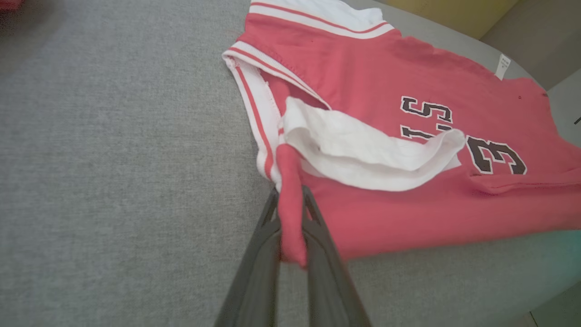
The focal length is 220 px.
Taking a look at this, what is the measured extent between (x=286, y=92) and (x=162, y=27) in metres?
0.110

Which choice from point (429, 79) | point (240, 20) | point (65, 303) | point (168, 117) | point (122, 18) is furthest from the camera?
point (429, 79)

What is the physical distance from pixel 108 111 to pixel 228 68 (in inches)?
3.30

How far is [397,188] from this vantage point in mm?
144

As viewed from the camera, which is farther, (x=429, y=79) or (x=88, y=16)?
(x=429, y=79)

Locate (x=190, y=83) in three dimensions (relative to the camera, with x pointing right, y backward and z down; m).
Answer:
(-0.068, -0.150, -0.062)

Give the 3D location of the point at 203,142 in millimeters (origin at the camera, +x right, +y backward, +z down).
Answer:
(-53, -136, -19)

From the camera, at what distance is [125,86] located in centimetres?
13.6

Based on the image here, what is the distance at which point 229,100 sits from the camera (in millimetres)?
153

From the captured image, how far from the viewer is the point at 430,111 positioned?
8.48 inches

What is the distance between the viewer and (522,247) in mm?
199

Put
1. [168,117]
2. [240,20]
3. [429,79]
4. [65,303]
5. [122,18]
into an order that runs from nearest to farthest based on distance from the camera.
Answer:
[65,303] → [168,117] → [122,18] → [240,20] → [429,79]

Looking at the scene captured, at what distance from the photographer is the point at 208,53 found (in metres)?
0.167

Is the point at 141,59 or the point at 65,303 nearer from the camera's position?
the point at 65,303

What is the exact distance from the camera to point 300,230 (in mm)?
79

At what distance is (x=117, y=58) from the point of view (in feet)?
0.469

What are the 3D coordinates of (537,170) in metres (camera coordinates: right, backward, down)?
(0.269, -0.227, -0.003)

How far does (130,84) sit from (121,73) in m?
0.011

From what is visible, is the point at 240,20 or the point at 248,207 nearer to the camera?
the point at 248,207

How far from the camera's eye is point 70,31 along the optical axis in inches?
5.62

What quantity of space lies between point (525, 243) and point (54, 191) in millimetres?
362

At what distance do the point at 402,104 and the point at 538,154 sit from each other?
7.69 inches

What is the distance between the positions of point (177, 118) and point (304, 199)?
0.099 m
